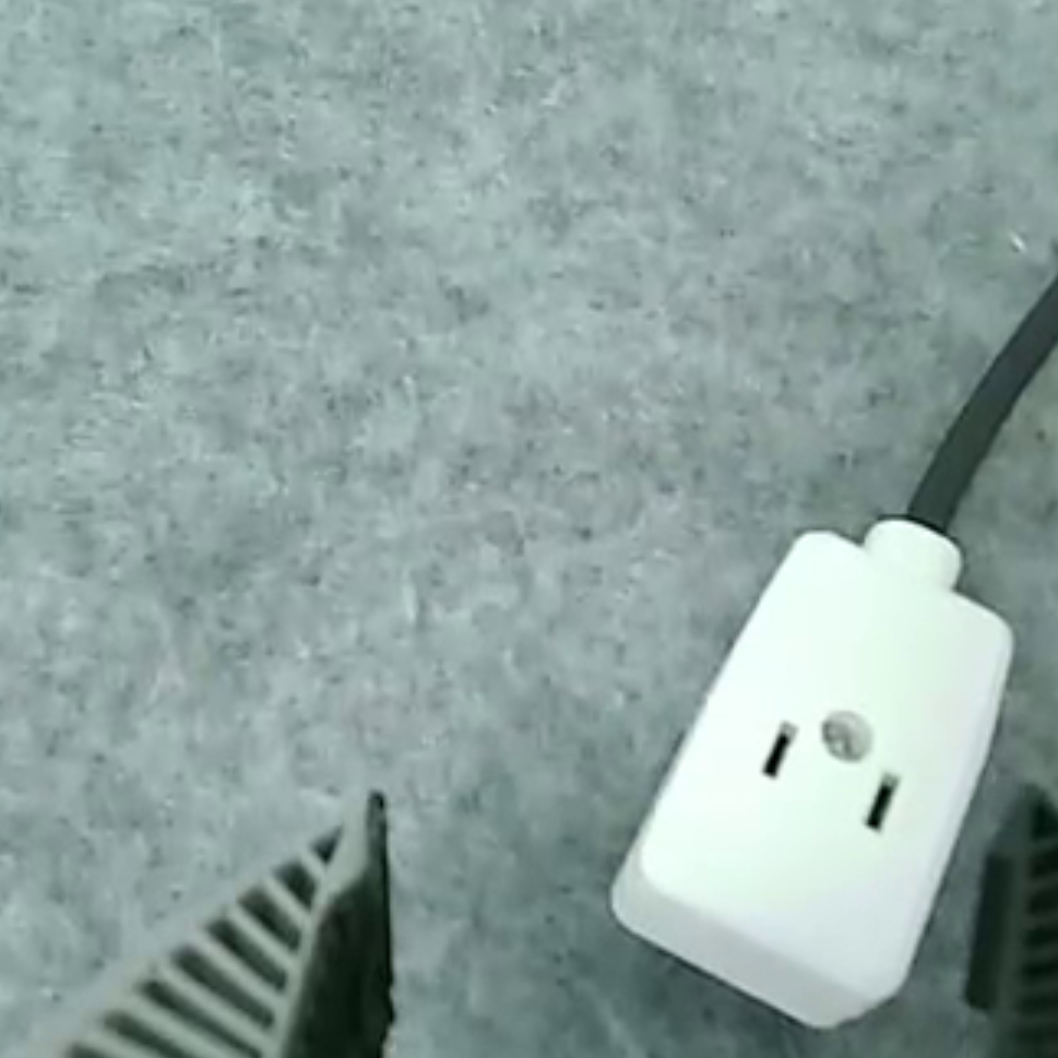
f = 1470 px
Q1. the plug at <787, 866> broader than 5 cm
(yes/no)
A1. no

Q2. Work out how long the plug at <787, 866> is. (Unit: centimetres) Leave out the unit.
A2. 5.7

